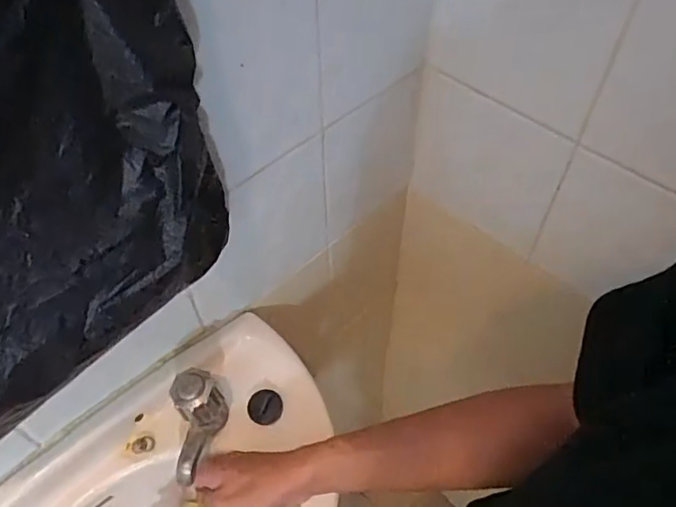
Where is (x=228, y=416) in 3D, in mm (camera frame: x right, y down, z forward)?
(-122, 182, 612)

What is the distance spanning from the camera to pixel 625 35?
48.8 centimetres

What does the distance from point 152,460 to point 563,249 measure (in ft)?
1.73

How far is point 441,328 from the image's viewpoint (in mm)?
1047

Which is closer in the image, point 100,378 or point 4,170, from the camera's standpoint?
point 4,170

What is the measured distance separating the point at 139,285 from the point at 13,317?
8.2 cm

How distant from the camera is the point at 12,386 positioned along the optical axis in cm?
37.0

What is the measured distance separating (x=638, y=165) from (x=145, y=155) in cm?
44.5

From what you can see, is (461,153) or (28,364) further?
(461,153)

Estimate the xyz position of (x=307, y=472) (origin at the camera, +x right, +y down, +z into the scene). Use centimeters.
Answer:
(-2.8, 20.4, 51.2)

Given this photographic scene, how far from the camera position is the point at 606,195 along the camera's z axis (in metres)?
0.57

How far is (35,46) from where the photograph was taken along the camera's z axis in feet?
0.94

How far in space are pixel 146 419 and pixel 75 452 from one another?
7.5cm

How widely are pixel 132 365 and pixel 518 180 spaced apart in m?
0.49

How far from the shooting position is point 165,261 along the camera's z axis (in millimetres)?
402

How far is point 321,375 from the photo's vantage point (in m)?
1.00

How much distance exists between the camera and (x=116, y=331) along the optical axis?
1.334ft

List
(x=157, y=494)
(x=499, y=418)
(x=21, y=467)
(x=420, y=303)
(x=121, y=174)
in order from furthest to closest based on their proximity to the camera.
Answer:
(x=420, y=303) > (x=157, y=494) > (x=21, y=467) > (x=499, y=418) > (x=121, y=174)

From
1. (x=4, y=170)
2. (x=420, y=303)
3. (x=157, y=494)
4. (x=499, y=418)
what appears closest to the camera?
(x=4, y=170)

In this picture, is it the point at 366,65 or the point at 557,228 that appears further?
the point at 557,228

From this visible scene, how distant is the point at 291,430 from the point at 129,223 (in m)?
0.33

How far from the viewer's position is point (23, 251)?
34.5 centimetres

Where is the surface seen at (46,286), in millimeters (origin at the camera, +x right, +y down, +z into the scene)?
(-194, 22, 363)
